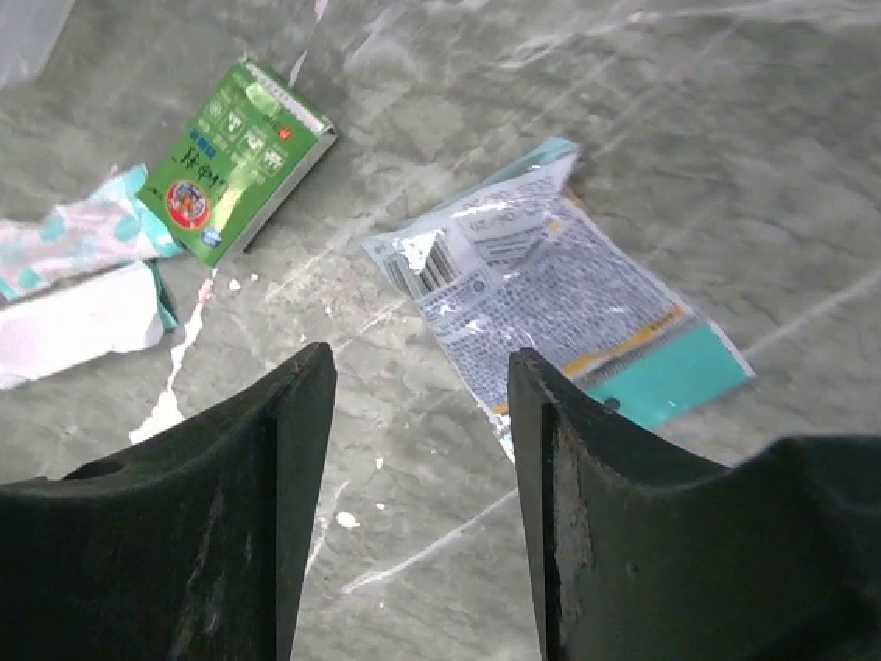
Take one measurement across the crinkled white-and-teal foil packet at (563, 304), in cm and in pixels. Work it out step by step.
Actual size ≈ 6.6 cm
Edges: (461, 377), (630, 258)
Apparent size = √((630 - 461)² + (377 - 258)²) = 207 px
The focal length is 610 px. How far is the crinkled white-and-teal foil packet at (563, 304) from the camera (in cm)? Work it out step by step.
Depth = focal length · actual size / apparent size = 610 · 6.6 / 207 = 19.4 cm
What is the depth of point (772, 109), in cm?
16.6
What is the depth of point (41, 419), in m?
0.249
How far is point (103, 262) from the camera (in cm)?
21.6
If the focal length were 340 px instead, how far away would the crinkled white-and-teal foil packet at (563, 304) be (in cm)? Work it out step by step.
Depth = focal length · actual size / apparent size = 340 · 6.6 / 207 = 10.8 cm
